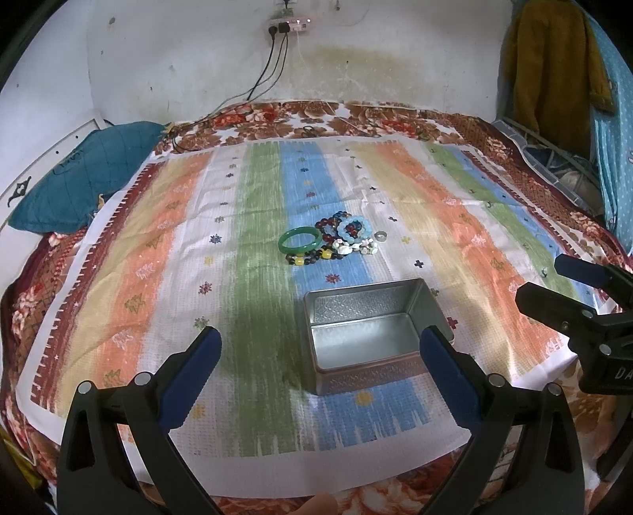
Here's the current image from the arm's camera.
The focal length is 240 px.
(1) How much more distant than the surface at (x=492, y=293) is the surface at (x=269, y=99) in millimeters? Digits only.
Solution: 530
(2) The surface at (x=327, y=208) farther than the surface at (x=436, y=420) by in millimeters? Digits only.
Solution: 276
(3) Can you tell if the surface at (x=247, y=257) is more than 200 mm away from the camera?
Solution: Yes
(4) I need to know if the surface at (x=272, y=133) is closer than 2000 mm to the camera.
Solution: Yes
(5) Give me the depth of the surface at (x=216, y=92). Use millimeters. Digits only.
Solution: 787
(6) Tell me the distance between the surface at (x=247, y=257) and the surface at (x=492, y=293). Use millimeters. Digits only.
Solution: 416
